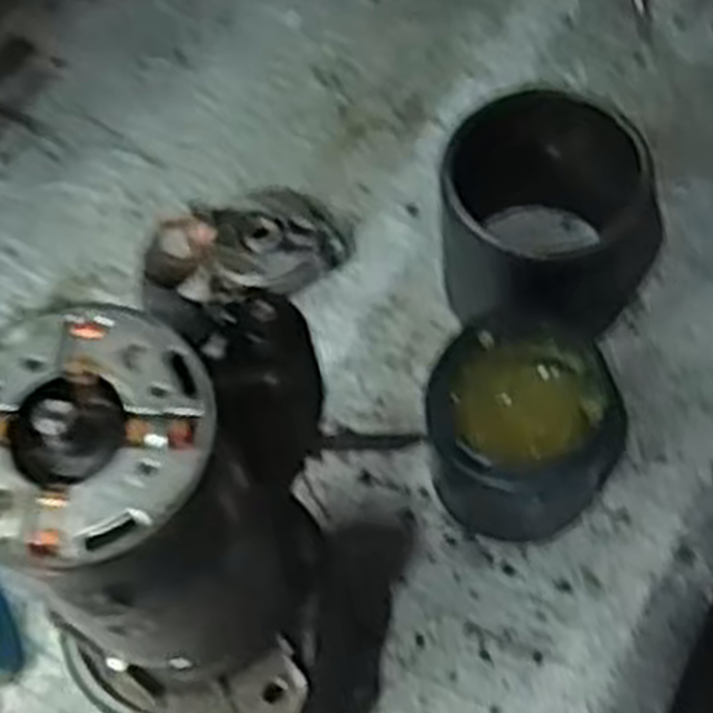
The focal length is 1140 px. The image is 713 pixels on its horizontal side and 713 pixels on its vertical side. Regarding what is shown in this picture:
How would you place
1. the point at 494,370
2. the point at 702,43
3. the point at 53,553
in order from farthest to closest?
the point at 702,43
the point at 494,370
the point at 53,553

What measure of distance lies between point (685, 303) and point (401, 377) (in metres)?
0.17

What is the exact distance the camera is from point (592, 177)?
0.64 meters

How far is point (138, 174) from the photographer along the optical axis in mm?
728

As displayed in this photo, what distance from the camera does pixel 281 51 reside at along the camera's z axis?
0.77 m

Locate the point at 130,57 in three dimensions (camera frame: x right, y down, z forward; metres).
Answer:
(-0.148, -0.199, 0.772)

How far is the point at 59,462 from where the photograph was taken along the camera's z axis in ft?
1.05

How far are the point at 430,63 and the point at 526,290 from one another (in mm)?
242

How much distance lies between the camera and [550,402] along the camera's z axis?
587 millimetres

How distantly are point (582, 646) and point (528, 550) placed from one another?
0.186 feet

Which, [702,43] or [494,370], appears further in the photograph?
[702,43]

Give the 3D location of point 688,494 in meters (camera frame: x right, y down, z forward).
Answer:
(0.179, 0.075, 0.604)

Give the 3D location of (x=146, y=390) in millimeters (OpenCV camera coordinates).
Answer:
(-57, 9, 323)

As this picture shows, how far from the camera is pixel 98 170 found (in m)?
0.73

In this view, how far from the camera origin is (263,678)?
44.9 cm

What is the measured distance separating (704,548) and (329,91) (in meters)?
0.38

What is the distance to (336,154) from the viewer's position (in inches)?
28.51

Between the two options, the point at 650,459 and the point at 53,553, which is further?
the point at 650,459

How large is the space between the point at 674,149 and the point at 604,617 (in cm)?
29.7

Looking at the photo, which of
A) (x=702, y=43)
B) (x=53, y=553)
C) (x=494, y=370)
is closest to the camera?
(x=53, y=553)

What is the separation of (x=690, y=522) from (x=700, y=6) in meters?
0.36

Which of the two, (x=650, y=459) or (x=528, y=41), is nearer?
(x=650, y=459)

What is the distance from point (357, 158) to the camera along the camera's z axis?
720mm
